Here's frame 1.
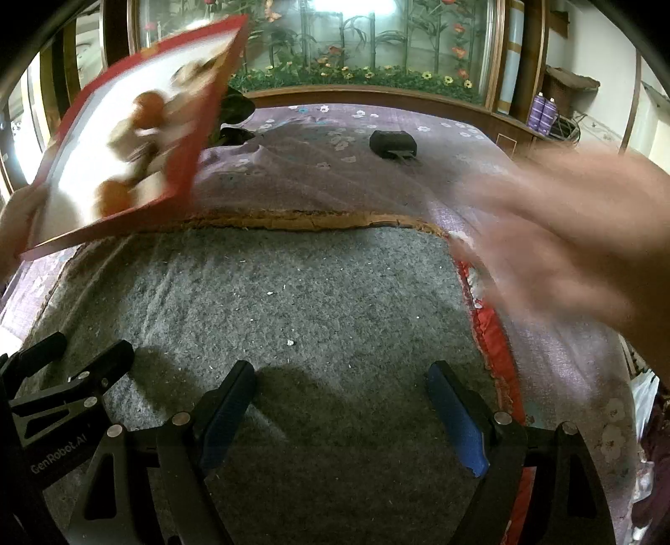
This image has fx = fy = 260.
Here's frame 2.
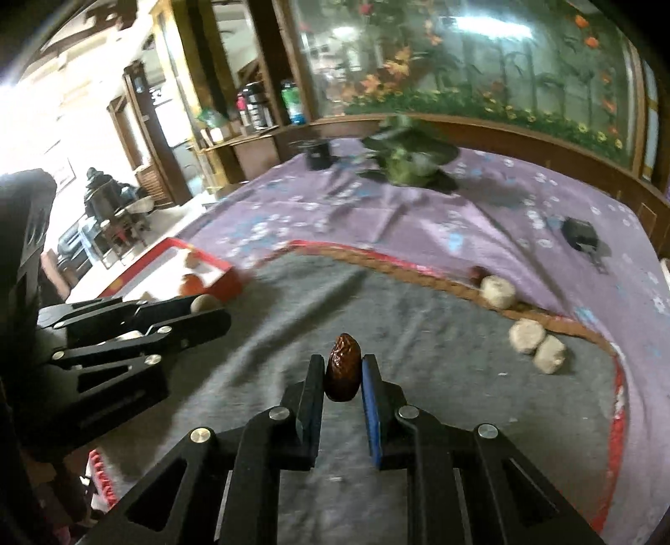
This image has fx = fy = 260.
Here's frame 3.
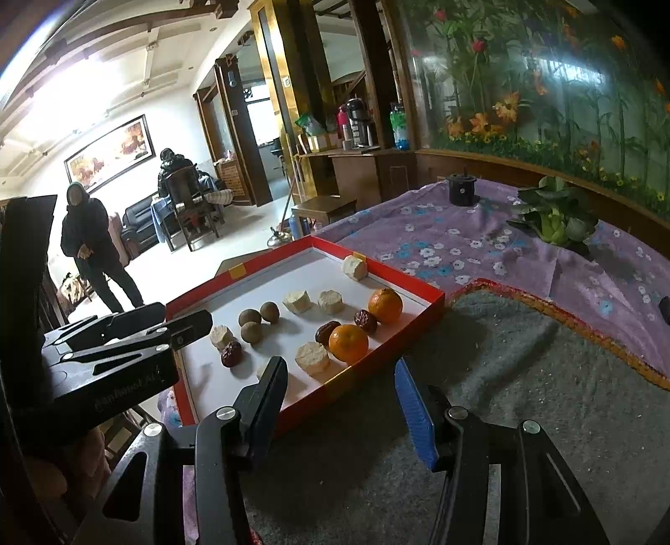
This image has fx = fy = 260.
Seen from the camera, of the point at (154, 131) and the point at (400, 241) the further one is the point at (154, 131).
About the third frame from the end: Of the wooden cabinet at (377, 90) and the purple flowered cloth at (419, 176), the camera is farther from the wooden cabinet.
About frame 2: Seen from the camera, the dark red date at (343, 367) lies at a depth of 112 millimeters.
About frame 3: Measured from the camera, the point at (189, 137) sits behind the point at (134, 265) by 488 millimeters.
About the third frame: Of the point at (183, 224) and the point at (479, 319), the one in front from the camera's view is the point at (479, 319).
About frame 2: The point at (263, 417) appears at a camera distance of 74 millimeters.
